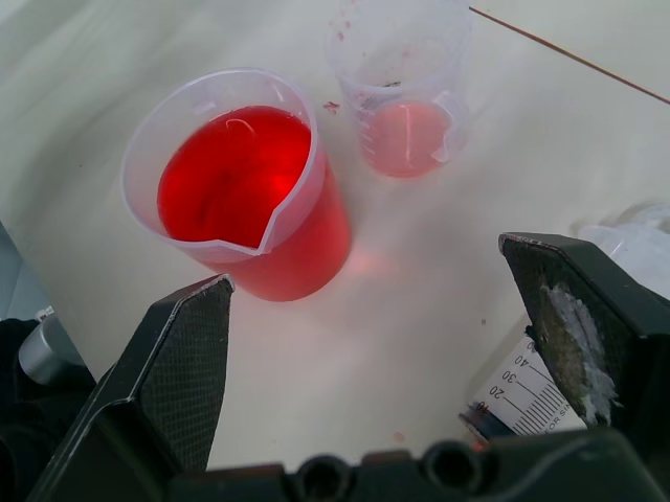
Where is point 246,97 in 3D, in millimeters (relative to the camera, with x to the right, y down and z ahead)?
(-40, -74, 200)

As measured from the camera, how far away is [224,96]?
0.197 m

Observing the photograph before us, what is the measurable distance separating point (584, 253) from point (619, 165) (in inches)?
8.27

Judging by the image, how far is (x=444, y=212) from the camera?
0.815 ft

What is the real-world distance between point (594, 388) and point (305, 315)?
183mm

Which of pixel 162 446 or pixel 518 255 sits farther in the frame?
pixel 518 255

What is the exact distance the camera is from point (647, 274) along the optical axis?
207 mm

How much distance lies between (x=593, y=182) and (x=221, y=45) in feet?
0.984

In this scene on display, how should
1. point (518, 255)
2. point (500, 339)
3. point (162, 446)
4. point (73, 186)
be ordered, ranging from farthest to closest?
point (73, 186) → point (500, 339) → point (518, 255) → point (162, 446)

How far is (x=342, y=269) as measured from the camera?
0.809ft

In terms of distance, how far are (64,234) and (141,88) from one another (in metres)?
0.138

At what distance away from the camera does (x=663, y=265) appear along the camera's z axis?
208 mm

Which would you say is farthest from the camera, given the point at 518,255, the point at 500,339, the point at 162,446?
the point at 500,339

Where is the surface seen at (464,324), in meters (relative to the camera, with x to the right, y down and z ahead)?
(0.072, 0.040, 0.221)

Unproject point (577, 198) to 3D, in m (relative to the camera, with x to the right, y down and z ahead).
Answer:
(0.142, -0.030, 0.234)

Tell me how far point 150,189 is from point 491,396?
0.189m

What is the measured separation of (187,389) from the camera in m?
0.072

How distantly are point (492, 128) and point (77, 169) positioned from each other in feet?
1.017

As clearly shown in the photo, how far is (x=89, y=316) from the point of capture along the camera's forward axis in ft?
0.918

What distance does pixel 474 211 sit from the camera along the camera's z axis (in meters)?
0.245

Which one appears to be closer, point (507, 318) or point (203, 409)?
point (203, 409)

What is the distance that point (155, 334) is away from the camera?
0.069m
